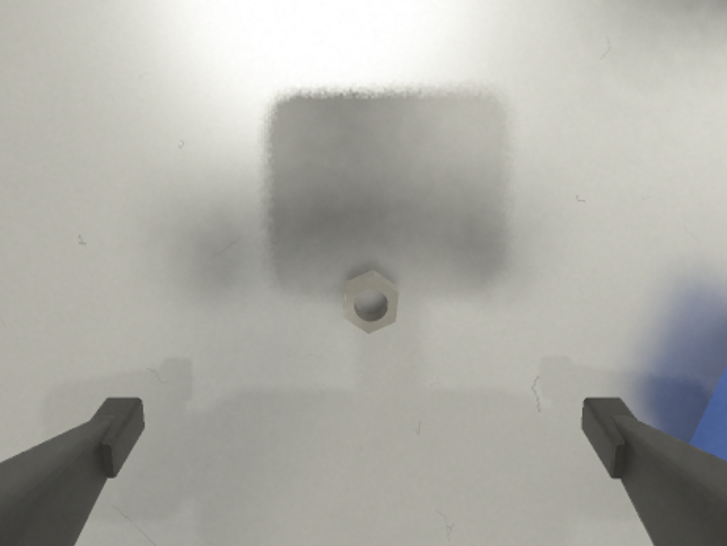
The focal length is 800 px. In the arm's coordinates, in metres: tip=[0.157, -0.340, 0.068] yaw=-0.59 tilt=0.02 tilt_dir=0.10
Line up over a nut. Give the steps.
Nut: at (380, 317)
Spot straight below the gripper: (357, 334)
Error right in the picture ≈ 0.006 m
Error up in the picture ≈ 0.006 m
Picture right, in the arm's axes = (cos(yaw), sin(yaw)) = (cos(-0.59), sin(-0.59)) = (0.831, -0.556)
Picture up, in the arm's axes = (-sin(yaw), cos(yaw)) = (0.556, 0.831)
Move = error right × picture right + error up × picture up = 0.006 × (0.831, -0.556) + 0.006 × (0.556, 0.831) = (0.008, 0.002) m
New position = tip + move = (0.157, -0.340) + (0.008, 0.002) = (0.165, -0.338) m
Length of the move = √(0.008² + 0.002²) = 0.008 m
Lined up before moving (within 0.02 m)? 0.008 < 0.02, so yes
